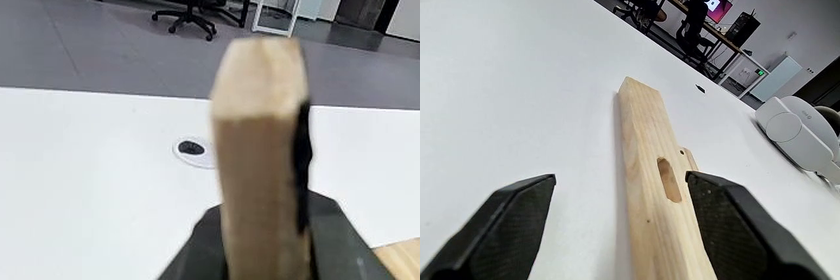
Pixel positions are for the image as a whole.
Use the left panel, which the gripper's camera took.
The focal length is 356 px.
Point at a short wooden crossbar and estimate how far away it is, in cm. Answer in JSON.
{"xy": [259, 183], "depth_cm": 5.5}
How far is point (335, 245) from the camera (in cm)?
6.6
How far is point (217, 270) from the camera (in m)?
0.063
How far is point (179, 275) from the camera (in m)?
0.062
